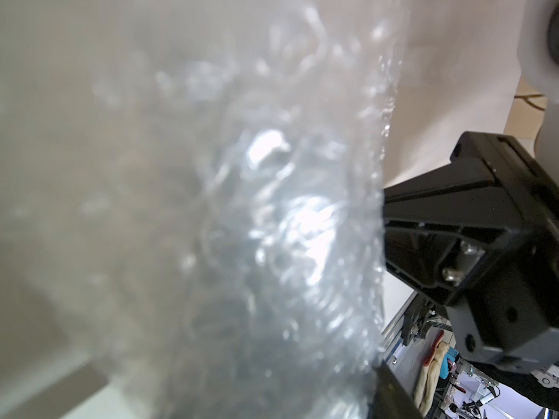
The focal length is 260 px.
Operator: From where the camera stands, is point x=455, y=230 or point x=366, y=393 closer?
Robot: point x=366, y=393
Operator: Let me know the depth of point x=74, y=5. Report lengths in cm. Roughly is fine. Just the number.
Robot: 5
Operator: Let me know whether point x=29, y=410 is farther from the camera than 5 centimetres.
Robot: Yes
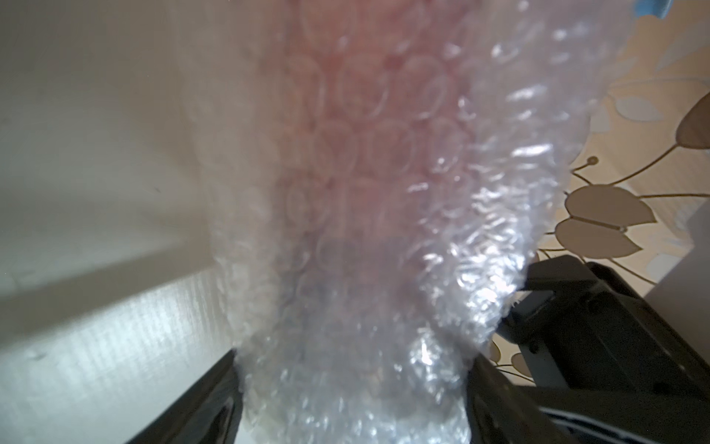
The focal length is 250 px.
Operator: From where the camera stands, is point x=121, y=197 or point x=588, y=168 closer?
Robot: point x=121, y=197
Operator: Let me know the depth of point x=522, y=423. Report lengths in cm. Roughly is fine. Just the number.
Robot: 6
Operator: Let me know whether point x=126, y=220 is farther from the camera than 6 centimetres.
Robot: Yes
